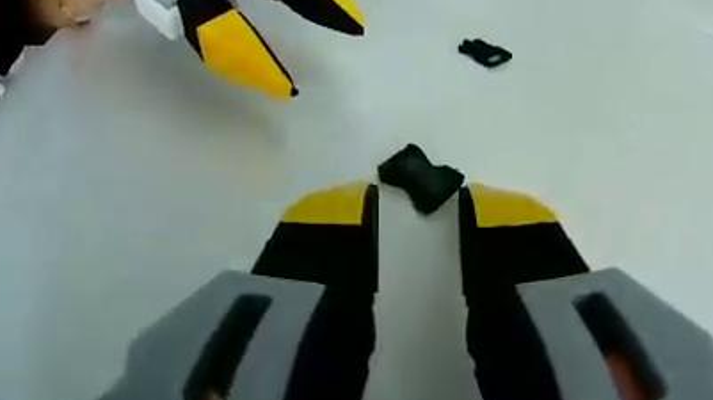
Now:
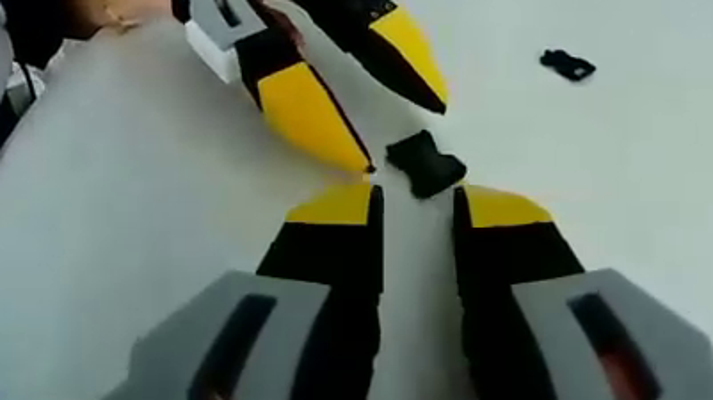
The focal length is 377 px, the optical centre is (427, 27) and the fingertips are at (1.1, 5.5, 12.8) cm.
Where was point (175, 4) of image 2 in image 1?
out of view
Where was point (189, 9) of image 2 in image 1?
out of view
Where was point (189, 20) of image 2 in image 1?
out of view
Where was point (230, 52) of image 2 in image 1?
[173, 10]
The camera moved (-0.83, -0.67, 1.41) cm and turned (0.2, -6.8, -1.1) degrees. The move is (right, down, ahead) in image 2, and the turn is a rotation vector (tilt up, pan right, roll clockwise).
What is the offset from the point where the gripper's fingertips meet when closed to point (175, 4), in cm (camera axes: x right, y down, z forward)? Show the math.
Same point in image 1: out of view, so can't triangulate
Depth ≈ 15.6 cm
Right of the camera ≈ -12.5 cm
Down from the camera ≈ -1.1 cm
Offset = (right, down, depth) - fingertips = (-12.5, -1.1, 15.6) - (1.1, 5.5, 12.8) = (-13.6, -6.6, 2.8) cm
Between the fingers? no
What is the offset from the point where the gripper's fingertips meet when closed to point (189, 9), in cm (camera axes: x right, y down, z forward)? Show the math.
Same point in image 1: out of view, so can't triangulate
Depth ≈ 15.1 cm
Right of the camera ≈ -11.1 cm
Down from the camera ≈ -0.8 cm
Offset = (right, down, depth) - fingertips = (-11.1, -0.8, 15.1) - (1.1, 5.5, 12.8) = (-12.2, -6.3, 2.3) cm
Between the fingers? no
